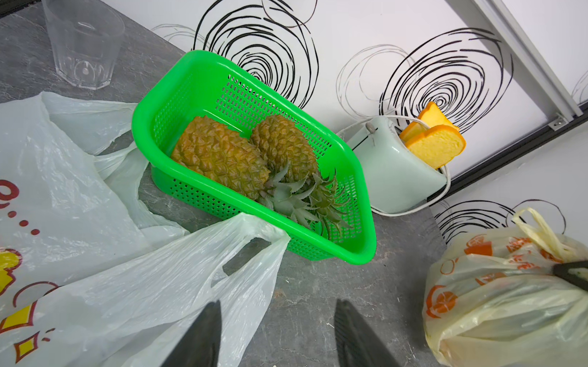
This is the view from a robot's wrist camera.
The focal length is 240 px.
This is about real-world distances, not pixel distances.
point (474, 48) → point (371, 200) length: 41.3 cm
depth at point (237, 247): 28.4 cm
spatial distance point (266, 232) to point (523, 106): 81.4 cm
estimated depth of point (523, 106): 70.7 cm
distance from camera to point (474, 48): 58.9 cm
depth at point (266, 232): 32.2 cm
camera range to point (371, 200): 59.5 cm
